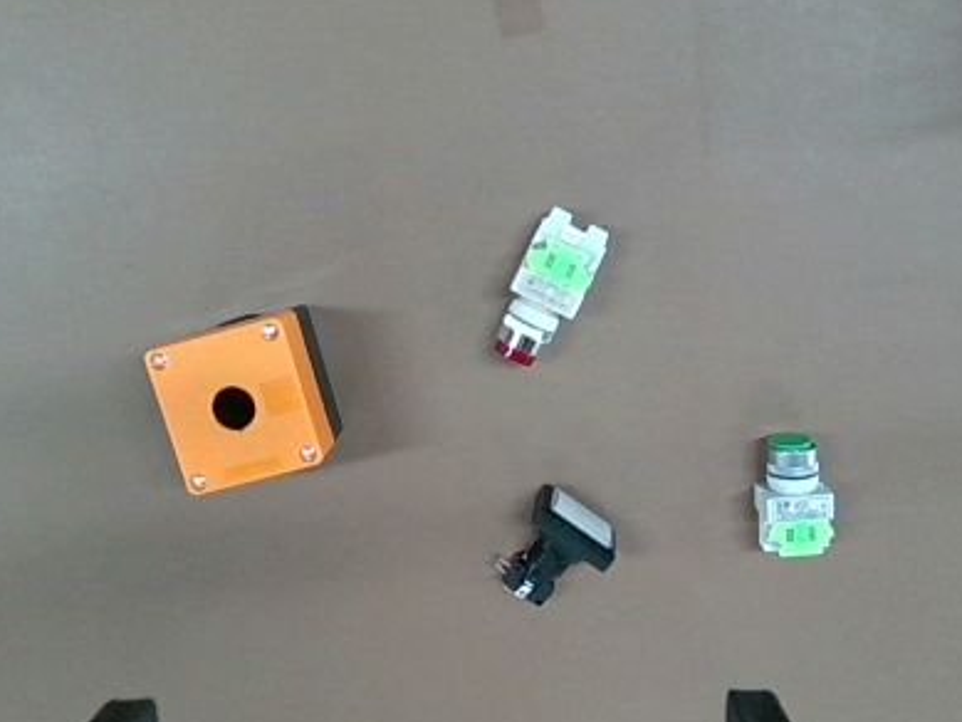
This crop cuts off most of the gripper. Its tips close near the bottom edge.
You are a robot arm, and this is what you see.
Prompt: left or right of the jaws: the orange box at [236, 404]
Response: Left.

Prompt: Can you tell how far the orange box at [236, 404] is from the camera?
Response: 482 mm.

